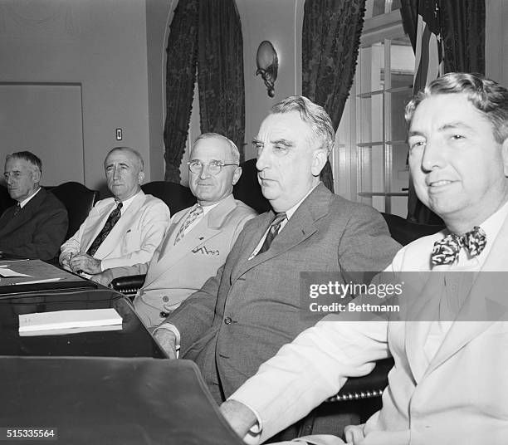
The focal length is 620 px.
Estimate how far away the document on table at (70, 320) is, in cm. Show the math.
Edges: (18, 324), (122, 319)
True span ~ 26.6 cm
Span in pixels = sqrt((122 - 18)**2 + (324 - 319)**2) = 104 px
Depth = focal length * true span / span in pixels = 620 * 26.6 / 104 = 158.6 cm
